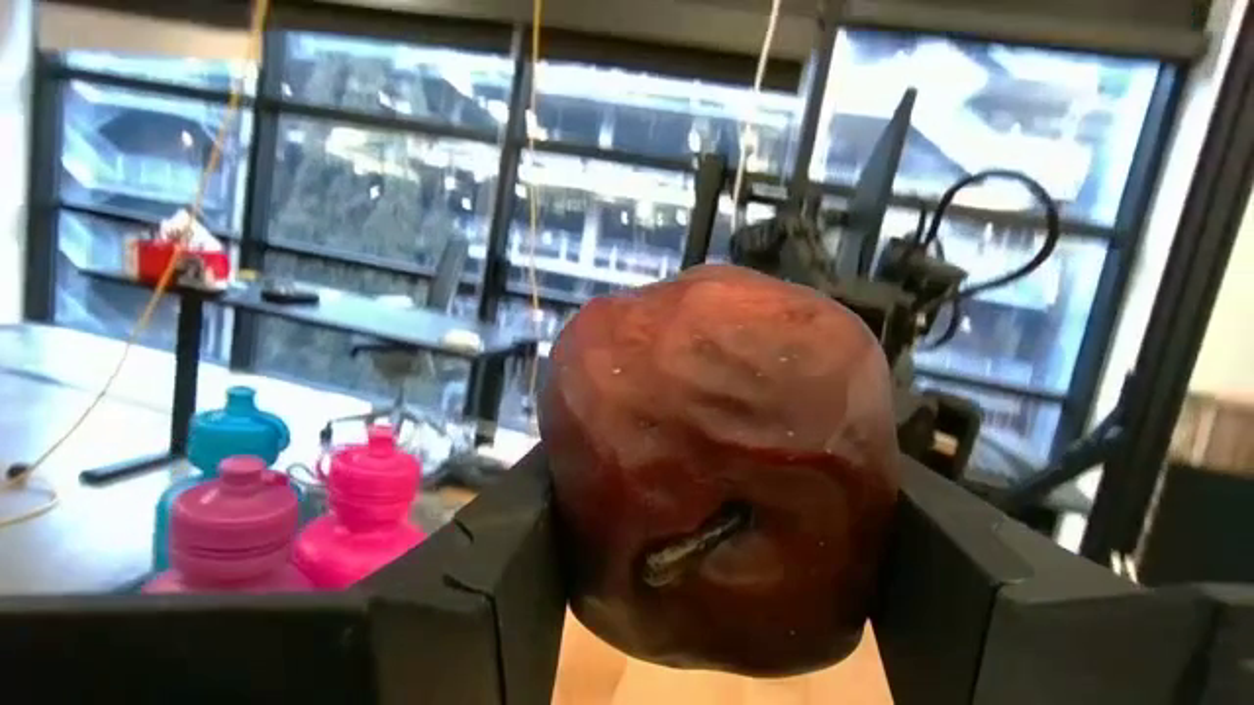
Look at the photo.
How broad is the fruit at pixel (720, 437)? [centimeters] 4.8 cm
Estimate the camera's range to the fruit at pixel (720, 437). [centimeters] 8.3 cm
